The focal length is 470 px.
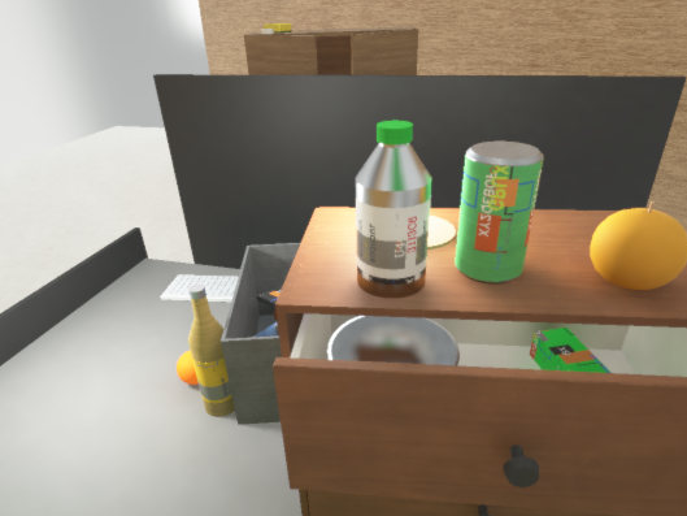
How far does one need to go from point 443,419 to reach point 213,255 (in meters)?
1.683

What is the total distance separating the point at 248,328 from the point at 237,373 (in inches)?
9.19

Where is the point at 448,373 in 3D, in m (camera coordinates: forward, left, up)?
(0.362, -0.081, -0.090)

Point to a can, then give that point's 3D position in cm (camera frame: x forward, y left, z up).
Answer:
[496,209], at (41.7, -13.4, 4.2)

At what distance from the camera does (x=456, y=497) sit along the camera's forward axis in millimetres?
429

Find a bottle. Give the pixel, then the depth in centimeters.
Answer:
(392, 216), 40.0 centimeters

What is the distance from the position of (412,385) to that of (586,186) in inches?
50.72

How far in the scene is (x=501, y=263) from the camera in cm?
44.0

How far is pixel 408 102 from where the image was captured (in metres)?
1.454

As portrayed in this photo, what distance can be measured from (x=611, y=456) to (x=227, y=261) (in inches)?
67.31

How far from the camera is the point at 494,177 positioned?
405 mm

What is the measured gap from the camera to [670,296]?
426 millimetres

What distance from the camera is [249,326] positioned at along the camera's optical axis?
1.154m

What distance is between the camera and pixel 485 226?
42.8cm

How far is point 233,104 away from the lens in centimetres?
161.5

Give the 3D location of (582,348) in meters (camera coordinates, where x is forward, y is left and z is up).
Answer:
(0.561, -0.286, -0.109)

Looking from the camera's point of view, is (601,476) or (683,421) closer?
(683,421)
